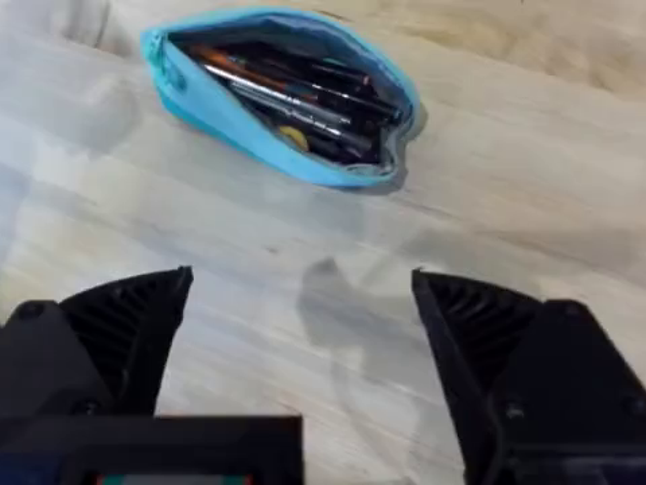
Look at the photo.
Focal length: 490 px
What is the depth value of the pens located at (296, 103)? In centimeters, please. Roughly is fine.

It's roughly 39 centimeters from the lens.

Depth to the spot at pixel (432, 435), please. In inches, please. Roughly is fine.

About 16 inches from the camera.

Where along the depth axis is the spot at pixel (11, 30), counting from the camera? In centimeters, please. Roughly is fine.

Approximately 47 centimeters.

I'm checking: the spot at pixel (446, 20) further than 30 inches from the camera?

no

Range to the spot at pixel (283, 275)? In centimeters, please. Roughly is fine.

43 centimeters.

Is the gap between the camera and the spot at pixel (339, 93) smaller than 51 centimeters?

yes

